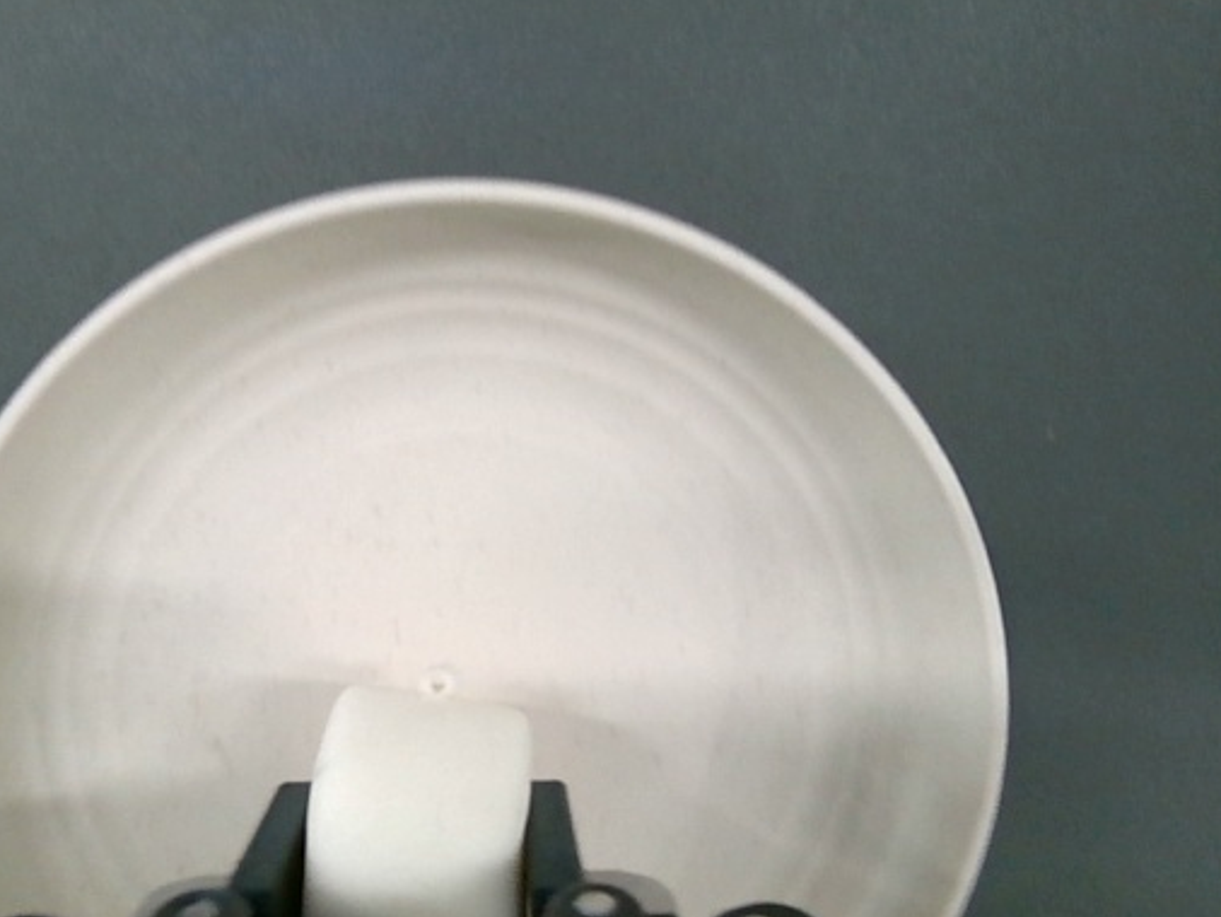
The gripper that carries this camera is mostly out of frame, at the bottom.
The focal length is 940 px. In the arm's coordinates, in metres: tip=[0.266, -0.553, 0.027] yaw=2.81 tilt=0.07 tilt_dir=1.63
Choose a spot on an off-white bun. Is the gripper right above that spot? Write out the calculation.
Off-white bun: at (416, 901)
Spot straight below the gripper: (424, 875)
Offset right in the picture ≈ 0.000 m
Offset up in the picture ≈ 0.014 m (as if seen from straight overhead; perspective puts the point's pixel below the landing spot)
Picture right, in the arm's axes = (cos(yaw), sin(yaw)) = (cos(2.81), sin(2.81)) = (-0.946, 0.326)
Picture up, in the arm's axes = (-sin(yaw), cos(yaw)) = (-0.326, -0.946)
Move = offset right * picture right + offset up * picture up = 0.000 * (-0.946, 0.326) + 0.014 * (-0.326, -0.946) = (-0.005, -0.013) m
New position = tip + move = (0.266, -0.553) + (-0.005, -0.013) = (0.261, -0.566) m
Length of the move = sqrt((-0.005)^2 + (-0.013)^2) = 0.014 m
Lined up (within 0.02 m)? 0.014 < 0.02, so yes
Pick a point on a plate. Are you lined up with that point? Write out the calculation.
Plate: at (454, 466)
Spot straight below the gripper: (424, 875)
Offset right in the picture ≈ 0.007 m
Offset up in the picture ≈ 0.069 m
Picture right, in the arm's axes = (cos(yaw), sin(yaw)) = (cos(2.81), sin(2.81)) = (-0.946, 0.326)
Picture up, in the arm's axes = (-sin(yaw), cos(yaw)) = (-0.326, -0.946)
Move = offset right * picture right + offset up * picture up = 0.007 * (-0.946, 0.326) + 0.069 * (-0.326, -0.946) = (-0.029, -0.063) m
New position = tip + move = (0.266, -0.553) + (-0.029, -0.063) = (0.237, -0.616) m
Length of the move = sqrt((-0.029)^2 + (-0.063)^2) = 0.069 m
Lined up (within 0.02 m)? 0.069 >= 0.02, so no
